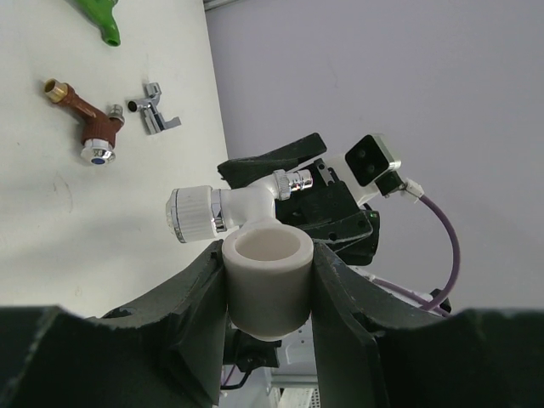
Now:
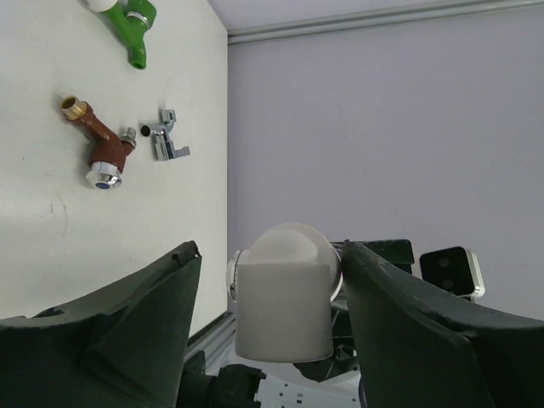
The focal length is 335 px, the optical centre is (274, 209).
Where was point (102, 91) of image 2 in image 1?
[82, 72]
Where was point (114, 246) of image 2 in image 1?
[121, 218]
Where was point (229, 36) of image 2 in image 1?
[205, 1]
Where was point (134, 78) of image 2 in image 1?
[112, 56]
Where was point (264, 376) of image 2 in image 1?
hidden
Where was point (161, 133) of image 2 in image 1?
[148, 107]
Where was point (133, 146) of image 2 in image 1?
[121, 122]
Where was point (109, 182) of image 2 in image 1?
[103, 156]
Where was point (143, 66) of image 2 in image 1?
[117, 42]
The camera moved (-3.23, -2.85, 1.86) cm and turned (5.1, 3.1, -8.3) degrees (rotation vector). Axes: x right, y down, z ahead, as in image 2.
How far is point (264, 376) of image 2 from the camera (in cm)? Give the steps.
In image 1: hidden, so can't triangulate
Depth ~ 53.6 cm
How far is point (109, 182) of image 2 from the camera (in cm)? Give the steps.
In image 1: (103, 156)
Lens distortion: small
Corrected for the turn = (103, 156) rotated by (-5.1, -3.1, 8.3) degrees = (90, 159)
Shift in y = 159 - 182 = -23 px
Pixels from centre = 159 - 209 = -50 px
Depth = (focal length * move down - pixels from centre * move ahead) / shift = (335 * (-2.85) - (-50) * 1.86) / (-23) = (-954.75 - (-93)) / (-23) = -861.75 / (-23) = 37.5 cm
